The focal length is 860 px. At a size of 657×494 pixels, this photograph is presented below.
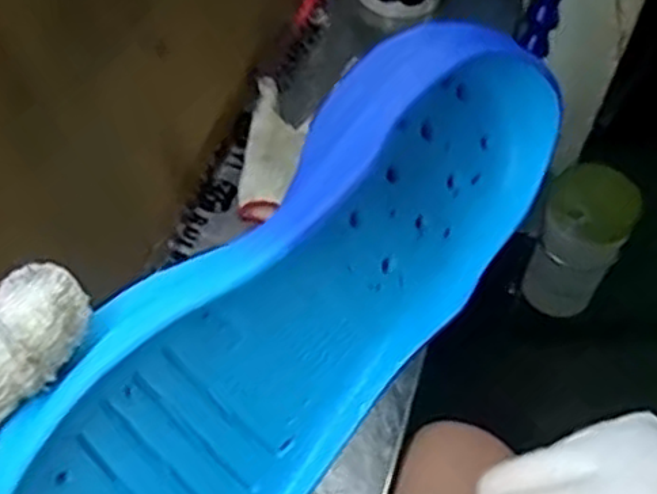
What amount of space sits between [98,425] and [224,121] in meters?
0.471

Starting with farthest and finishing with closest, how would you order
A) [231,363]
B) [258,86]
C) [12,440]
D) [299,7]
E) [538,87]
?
[299,7] → [258,86] → [538,87] → [231,363] → [12,440]

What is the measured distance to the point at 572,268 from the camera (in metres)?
0.769

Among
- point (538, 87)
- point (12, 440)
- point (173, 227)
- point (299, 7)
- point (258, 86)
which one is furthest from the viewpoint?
point (299, 7)

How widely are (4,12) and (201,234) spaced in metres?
0.281

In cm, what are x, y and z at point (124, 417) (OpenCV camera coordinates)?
(-6.0, 5.0, 24.9)

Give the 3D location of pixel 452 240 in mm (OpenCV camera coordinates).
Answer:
(45, -2, 317)

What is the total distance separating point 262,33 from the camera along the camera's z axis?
72.0cm

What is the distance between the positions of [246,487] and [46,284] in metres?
0.100

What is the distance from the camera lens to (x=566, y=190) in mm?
744

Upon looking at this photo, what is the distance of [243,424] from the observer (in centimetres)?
27.9

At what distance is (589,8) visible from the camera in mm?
879

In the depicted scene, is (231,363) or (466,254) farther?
(466,254)

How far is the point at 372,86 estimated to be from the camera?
0.287 meters

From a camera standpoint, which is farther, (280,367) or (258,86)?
(258,86)

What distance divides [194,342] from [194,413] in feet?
0.079

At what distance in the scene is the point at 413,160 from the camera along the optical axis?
0.992 ft

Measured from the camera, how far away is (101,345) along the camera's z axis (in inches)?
9.67

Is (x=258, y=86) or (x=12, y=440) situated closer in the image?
(x=12, y=440)

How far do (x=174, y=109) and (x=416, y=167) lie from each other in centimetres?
33.4

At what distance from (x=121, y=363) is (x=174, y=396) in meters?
0.023

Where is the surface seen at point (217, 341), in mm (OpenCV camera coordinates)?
(-35, 29, 266)

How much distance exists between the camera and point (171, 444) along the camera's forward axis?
0.861 ft
